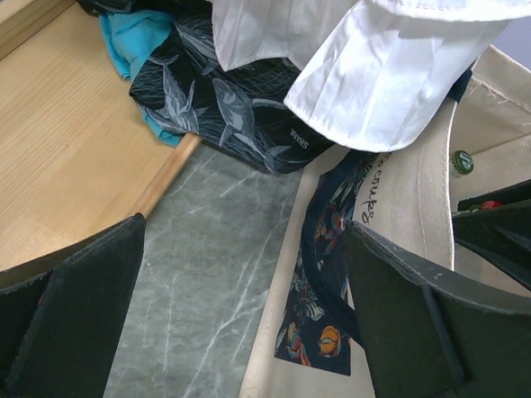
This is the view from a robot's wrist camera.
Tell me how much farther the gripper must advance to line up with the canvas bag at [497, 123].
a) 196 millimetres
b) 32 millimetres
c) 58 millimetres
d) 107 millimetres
a)
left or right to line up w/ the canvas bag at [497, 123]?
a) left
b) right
b)
